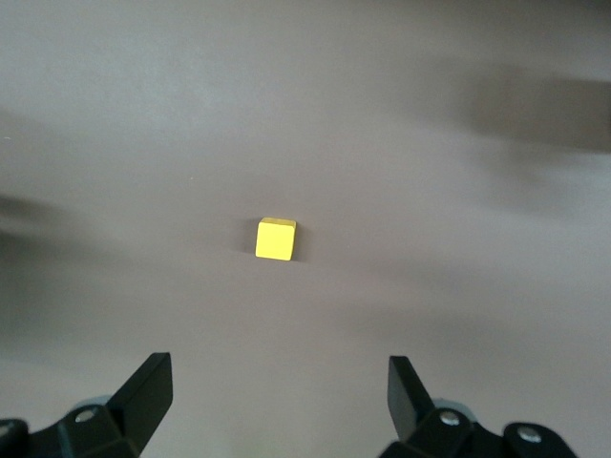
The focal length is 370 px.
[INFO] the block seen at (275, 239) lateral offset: 3.1 cm left
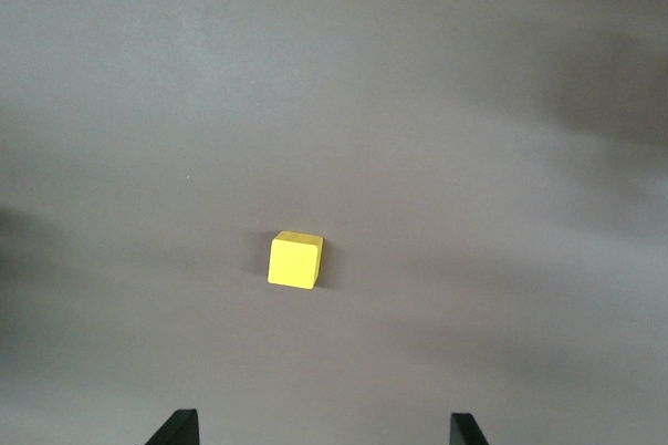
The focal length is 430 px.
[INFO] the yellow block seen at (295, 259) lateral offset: 5.1 cm left
